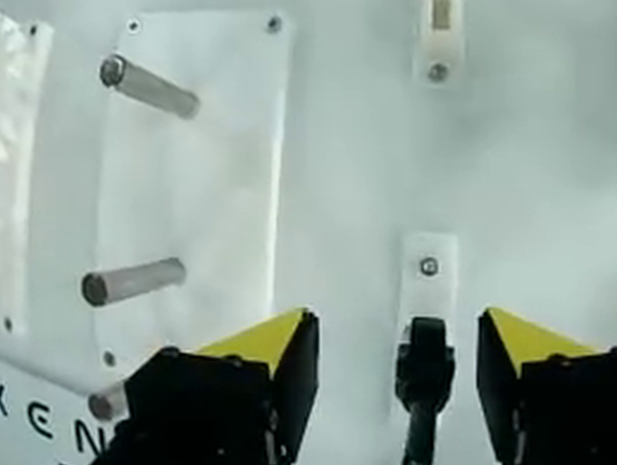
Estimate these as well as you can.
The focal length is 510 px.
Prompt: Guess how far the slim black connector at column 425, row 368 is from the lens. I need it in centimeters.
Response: 11.0 cm

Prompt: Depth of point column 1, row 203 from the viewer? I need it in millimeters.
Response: 166 mm

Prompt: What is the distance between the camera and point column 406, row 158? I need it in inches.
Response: 5.6 in

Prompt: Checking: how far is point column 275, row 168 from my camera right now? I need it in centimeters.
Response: 14.6 cm

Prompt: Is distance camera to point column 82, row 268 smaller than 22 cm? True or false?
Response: True

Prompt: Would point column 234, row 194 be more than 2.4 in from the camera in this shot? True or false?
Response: True

